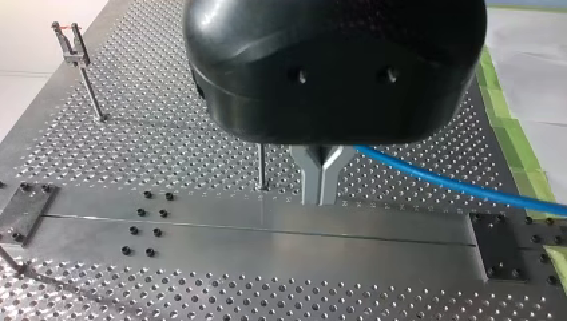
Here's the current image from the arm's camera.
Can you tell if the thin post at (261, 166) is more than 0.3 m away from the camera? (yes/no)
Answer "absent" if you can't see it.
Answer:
yes
